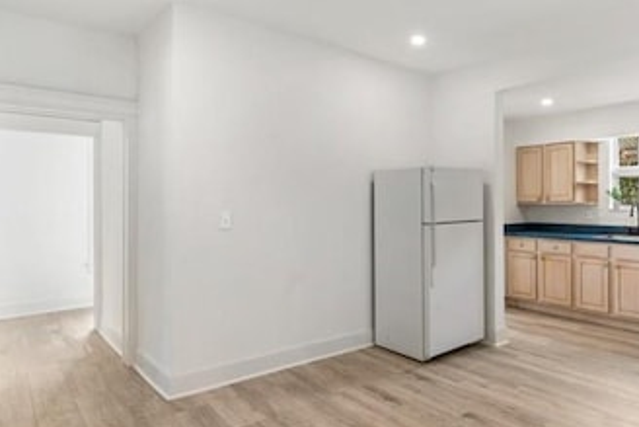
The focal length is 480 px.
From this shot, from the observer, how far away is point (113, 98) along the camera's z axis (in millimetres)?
4228

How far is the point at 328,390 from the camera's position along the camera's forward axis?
3.50 metres

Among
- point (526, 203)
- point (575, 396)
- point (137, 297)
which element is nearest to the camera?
point (575, 396)

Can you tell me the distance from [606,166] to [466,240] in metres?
2.62

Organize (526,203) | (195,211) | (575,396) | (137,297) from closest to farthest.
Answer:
(575,396), (195,211), (137,297), (526,203)

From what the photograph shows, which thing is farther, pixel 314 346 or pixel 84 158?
pixel 84 158

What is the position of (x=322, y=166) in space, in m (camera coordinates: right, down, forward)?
(0.07, -0.40, 4.16)

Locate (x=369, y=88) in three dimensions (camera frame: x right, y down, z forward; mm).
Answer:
(495, -1156, 4402)

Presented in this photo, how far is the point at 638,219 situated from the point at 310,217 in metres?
3.79

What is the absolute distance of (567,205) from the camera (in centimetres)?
562

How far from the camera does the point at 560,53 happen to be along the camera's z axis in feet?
11.4

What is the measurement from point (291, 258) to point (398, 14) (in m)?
2.05

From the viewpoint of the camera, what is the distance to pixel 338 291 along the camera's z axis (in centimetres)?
428

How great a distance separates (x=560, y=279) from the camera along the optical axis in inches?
197

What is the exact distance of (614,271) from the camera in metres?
4.46

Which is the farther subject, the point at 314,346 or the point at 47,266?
the point at 47,266

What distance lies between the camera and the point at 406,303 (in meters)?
4.06

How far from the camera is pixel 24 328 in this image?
587 cm

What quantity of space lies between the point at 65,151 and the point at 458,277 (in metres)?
5.12

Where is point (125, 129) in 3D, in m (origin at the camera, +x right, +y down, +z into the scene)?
(-1.45, -0.68, 4.29)

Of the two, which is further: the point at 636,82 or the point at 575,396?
the point at 636,82

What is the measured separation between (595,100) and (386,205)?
2.73m

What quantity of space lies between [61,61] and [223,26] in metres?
1.25
